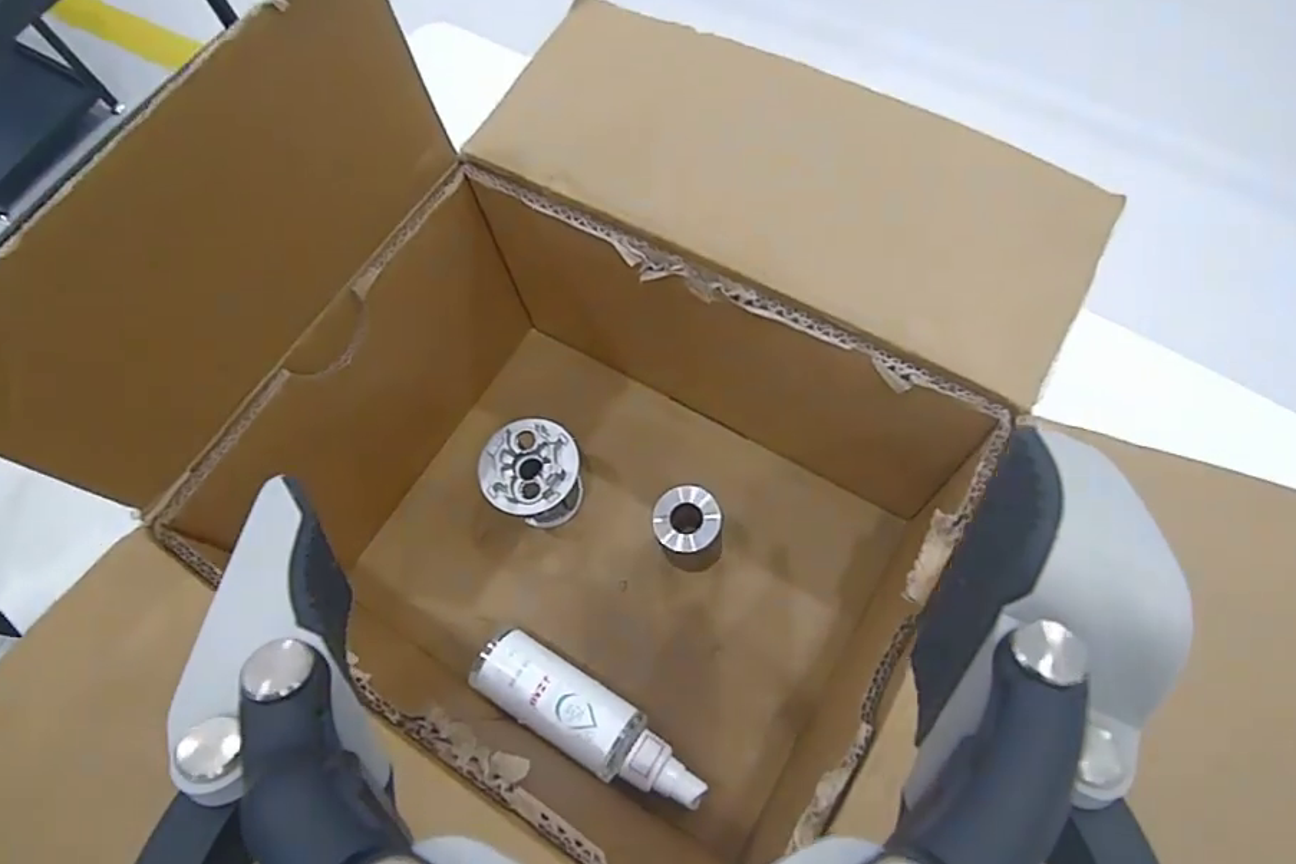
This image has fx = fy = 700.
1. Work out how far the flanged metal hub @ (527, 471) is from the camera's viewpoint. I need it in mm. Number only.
397
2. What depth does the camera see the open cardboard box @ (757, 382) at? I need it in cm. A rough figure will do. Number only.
38
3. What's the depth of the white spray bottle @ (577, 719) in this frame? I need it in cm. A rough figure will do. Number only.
35
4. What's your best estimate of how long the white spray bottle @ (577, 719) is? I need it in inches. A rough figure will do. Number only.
5
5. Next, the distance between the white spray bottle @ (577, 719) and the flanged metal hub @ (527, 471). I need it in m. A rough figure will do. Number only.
0.13
